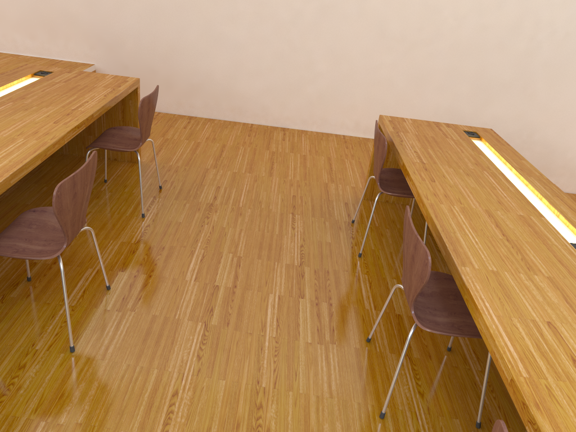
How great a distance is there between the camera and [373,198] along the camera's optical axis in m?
3.53

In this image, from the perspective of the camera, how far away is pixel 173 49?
4498mm

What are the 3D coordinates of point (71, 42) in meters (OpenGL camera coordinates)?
(-1.95, 1.56, -4.49)

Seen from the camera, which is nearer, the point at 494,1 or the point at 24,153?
the point at 24,153

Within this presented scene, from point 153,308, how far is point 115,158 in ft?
5.71

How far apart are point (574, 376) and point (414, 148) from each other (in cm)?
168

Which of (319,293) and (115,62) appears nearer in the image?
(319,293)

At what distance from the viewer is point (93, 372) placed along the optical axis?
6.08 feet

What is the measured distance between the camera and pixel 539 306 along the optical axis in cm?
151

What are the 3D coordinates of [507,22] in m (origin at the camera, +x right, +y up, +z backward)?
(1.90, 1.68, -4.33)

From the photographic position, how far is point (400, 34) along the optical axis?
4.40 metres

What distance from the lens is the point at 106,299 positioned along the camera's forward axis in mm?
2232

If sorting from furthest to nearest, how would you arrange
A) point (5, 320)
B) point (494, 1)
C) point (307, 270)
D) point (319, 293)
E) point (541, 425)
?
point (494, 1)
point (307, 270)
point (319, 293)
point (5, 320)
point (541, 425)

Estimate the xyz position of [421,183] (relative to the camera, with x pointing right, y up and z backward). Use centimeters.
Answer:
(61, 15, -230)

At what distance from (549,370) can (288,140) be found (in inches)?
136

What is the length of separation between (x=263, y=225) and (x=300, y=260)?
412mm

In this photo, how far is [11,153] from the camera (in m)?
2.04

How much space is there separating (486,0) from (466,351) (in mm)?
3309

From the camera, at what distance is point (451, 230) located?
1898 millimetres

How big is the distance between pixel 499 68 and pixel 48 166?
3.85m

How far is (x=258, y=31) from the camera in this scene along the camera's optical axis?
14.5 ft

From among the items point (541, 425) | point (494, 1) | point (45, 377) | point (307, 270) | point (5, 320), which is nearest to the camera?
point (541, 425)

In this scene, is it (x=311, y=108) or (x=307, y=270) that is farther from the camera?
(x=311, y=108)
